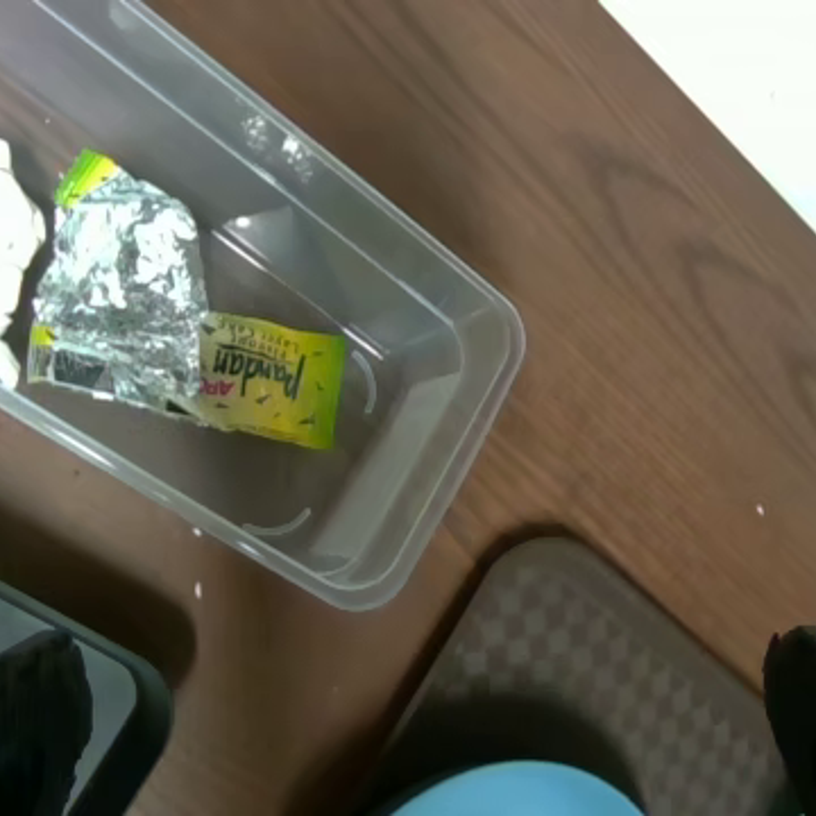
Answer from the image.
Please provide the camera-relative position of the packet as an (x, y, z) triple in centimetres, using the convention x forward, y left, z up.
(33.0, 6.8, 1.2)
